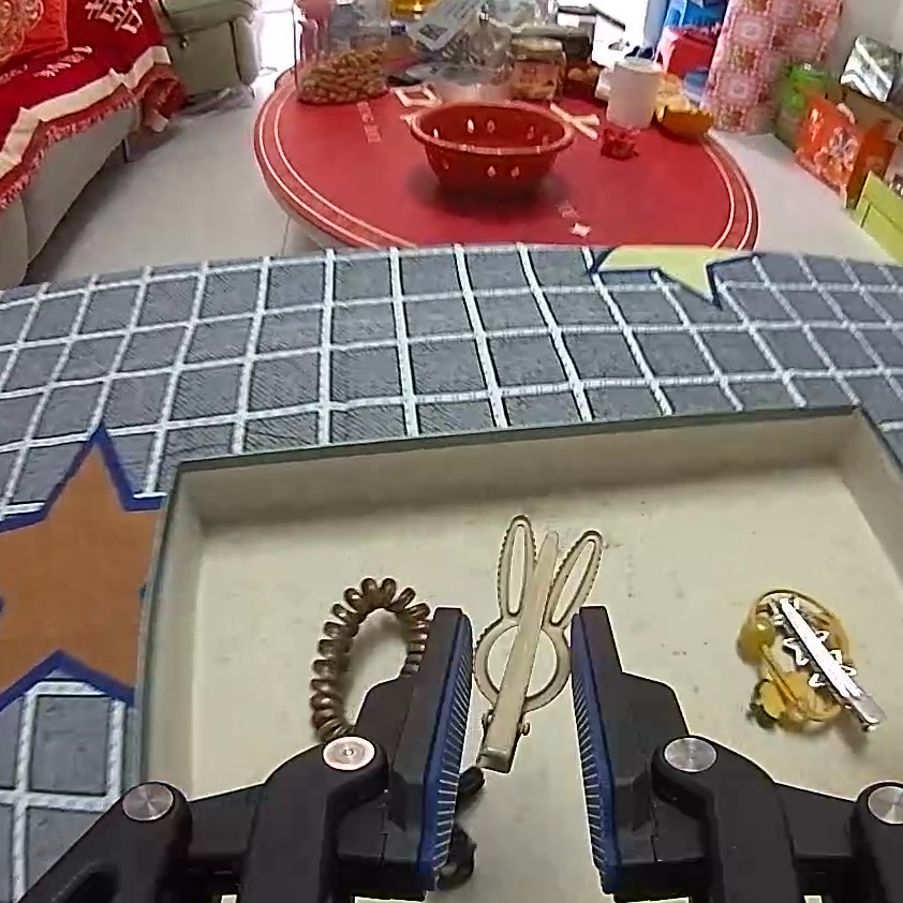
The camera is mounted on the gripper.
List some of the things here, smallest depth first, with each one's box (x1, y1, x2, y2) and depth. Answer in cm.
- brown spiral hair tie: [309, 577, 430, 742], 18.3 cm
- red round table: [254, 74, 758, 250], 72.6 cm
- red plastic basket: [408, 102, 574, 193], 74.3 cm
- white cup: [606, 57, 664, 130], 87.2 cm
- red gift box: [794, 93, 897, 209], 186.7 cm

